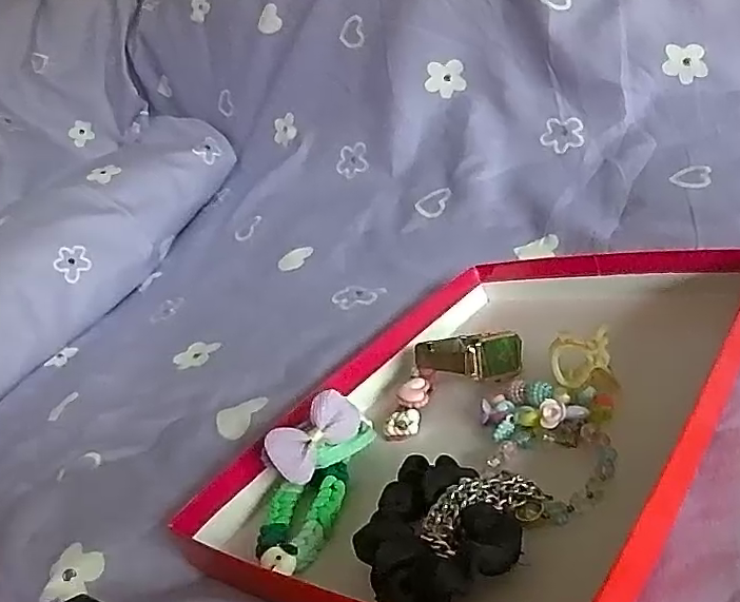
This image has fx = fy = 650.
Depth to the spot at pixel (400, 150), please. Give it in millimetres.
Approximately 677mm.
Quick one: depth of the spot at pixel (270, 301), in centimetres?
Approximately 57.4cm.
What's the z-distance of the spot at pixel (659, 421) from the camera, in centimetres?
Approximately 25.9cm.
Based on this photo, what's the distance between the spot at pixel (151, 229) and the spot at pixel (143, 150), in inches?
Approximately 5.1in.
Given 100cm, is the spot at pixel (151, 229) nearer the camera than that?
Yes.
